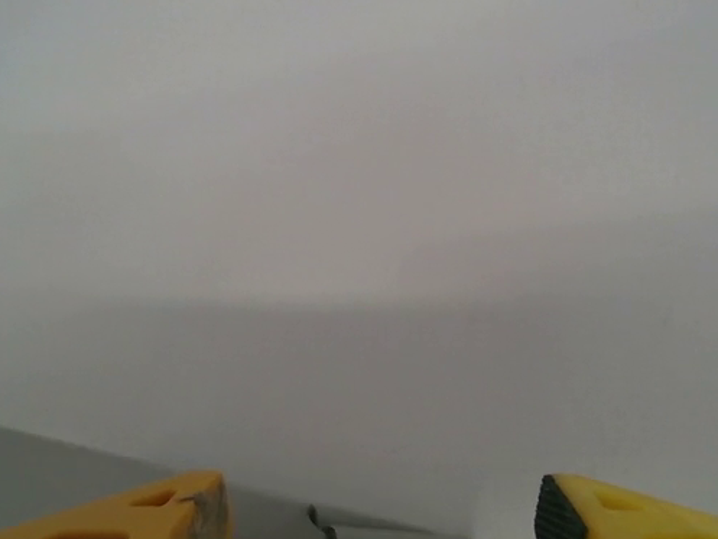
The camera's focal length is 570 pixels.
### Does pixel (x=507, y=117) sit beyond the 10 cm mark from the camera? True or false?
true

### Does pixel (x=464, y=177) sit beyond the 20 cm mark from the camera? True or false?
true

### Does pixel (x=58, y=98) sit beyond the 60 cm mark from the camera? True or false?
false

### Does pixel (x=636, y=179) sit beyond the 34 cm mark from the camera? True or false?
false

